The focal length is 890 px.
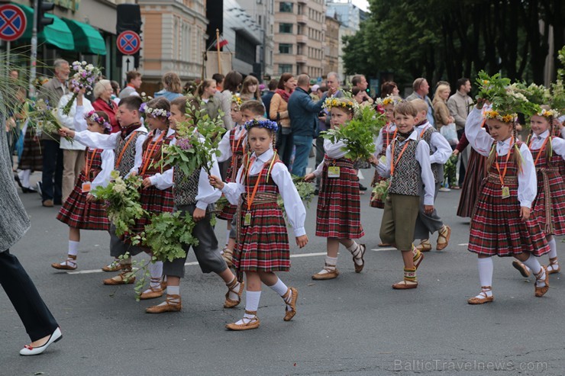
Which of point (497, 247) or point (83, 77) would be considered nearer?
point (497, 247)

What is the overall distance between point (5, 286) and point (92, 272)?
10.6ft

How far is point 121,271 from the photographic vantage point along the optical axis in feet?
30.0

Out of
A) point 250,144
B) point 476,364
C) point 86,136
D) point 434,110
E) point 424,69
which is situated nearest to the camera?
point 476,364

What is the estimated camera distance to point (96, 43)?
3372 cm

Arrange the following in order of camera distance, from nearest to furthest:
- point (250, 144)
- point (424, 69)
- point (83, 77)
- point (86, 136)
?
1. point (250, 144)
2. point (86, 136)
3. point (83, 77)
4. point (424, 69)

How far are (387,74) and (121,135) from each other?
34.7 m

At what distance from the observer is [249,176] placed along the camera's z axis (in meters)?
7.13

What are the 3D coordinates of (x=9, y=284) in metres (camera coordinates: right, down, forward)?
(-1.84, 0.65, 6.01)

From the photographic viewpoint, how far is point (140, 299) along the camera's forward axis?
8023 millimetres

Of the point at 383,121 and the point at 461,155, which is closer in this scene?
the point at 383,121

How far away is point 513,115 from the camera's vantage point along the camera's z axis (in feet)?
26.5

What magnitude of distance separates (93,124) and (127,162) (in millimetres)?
1501

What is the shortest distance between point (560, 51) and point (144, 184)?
6.28 metres

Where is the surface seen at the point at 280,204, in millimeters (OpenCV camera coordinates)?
(-18, 149, 8320)

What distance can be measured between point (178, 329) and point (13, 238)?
63.3 inches

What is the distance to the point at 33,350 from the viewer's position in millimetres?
6098

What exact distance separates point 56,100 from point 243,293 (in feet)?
8.92

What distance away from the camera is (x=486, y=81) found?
8188 millimetres

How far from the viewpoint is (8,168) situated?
598 cm

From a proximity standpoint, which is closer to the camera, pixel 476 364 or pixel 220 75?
pixel 476 364

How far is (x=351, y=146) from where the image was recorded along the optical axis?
8.57 metres

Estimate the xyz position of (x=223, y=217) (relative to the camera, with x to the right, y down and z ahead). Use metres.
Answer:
(-0.64, 0.32, 9.59)
